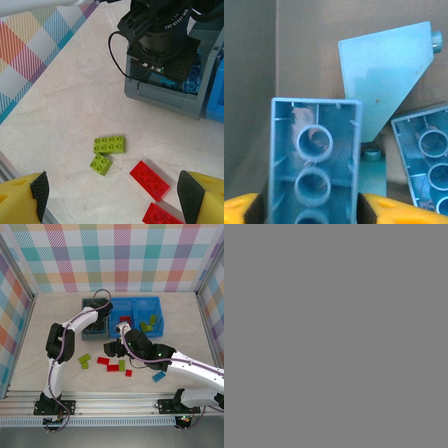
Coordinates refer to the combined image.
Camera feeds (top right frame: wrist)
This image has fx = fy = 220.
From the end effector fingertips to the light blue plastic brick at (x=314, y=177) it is 0.01 m.
